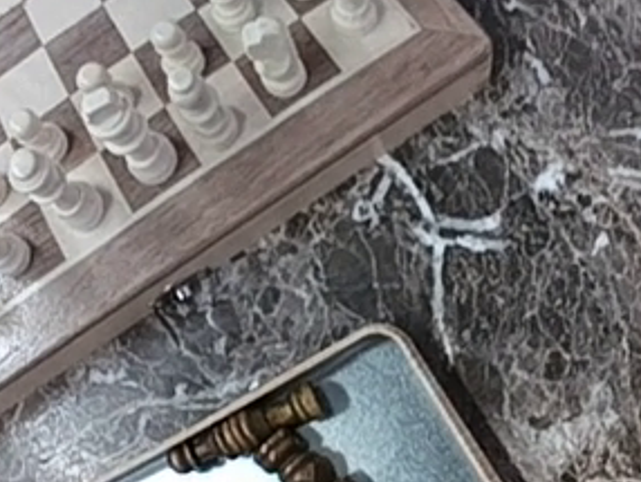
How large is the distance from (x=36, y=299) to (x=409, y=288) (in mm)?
136

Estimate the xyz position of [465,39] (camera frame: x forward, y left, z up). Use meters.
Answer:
(0.271, -0.053, 0.073)

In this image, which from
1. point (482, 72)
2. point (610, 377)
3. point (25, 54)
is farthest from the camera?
point (25, 54)

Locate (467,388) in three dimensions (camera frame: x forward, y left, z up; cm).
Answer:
(26.2, -5.0, -5.2)

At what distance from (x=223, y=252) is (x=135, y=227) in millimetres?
33

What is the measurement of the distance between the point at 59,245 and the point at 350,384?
0.117 metres

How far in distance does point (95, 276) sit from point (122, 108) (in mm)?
68

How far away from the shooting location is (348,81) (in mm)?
274

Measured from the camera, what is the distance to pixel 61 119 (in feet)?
0.947

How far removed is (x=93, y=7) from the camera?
0.987 feet

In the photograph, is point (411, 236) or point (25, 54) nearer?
point (411, 236)

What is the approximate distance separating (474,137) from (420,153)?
0.070 ft

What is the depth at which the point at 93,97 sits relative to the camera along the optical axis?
22.5 cm

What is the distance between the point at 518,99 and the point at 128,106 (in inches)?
5.82

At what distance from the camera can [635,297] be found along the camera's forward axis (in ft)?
0.853

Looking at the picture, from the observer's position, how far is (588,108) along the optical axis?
0.924 ft

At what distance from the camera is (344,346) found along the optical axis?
0.263 m

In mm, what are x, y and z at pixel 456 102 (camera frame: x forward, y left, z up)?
(285, -51, 53)

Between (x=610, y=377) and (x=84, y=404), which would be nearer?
(x=610, y=377)

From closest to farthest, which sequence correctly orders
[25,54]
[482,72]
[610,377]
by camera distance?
1. [610,377]
2. [482,72]
3. [25,54]

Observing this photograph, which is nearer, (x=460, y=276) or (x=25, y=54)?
(x=460, y=276)

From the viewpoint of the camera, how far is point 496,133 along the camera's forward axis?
28.5 cm

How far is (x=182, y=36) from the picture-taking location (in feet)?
0.867
